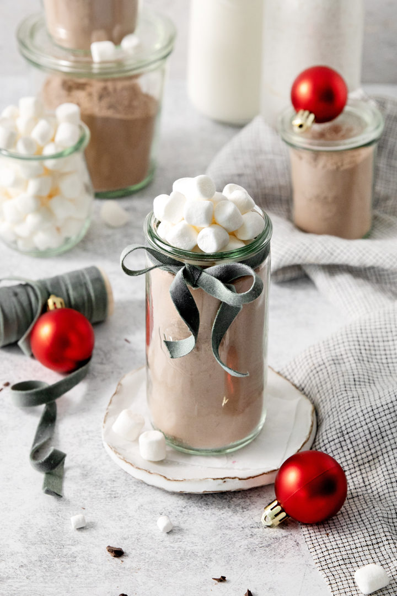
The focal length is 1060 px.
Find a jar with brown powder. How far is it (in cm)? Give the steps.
Position in the image: (108, 98)
Edges: (41, 14), (148, 182)
Size in the image = √((148 − 41)² + (182 − 14)²) = 199 px
Actual size ≈ 15.2 cm
Distance = focal length × actual size ÷ size in the image = 1060 × 15.2 ÷ 199 = 81.0 cm
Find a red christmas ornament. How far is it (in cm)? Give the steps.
Position in the image: (307, 489)
Edges: (262, 522), (339, 465)
Size in the image = √((339 − 262)² + (522 − 465)²) = 96 px
Actual size ≈ 5.0 cm
Distance = focal length × actual size ÷ size in the image = 1060 × 5.0 ÷ 96 = 55.2 cm
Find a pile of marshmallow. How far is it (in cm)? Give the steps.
Position in the image: (207, 216)
Edges: (153, 210), (264, 222)
Size in the image = √((264 − 153)² + (222 − 210)²) = 112 px
Actual size ≈ 5.6 cm
Distance = focal length × actual size ÷ size in the image = 1060 × 5.6 ÷ 112 = 53.0 cm
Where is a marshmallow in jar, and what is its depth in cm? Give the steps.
Position in the image: (199, 375)
Edges: (206, 177), (208, 451)
Size in the image = √((208 − 206)² + (451 − 177)²) = 274 px
Actual size ≈ 14.4 cm
Distance = focal length × actual size ÷ size in the image = 1060 × 14.4 ÷ 274 = 55.7 cm
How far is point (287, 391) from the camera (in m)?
0.640
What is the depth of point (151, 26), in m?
0.838
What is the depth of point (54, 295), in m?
0.682
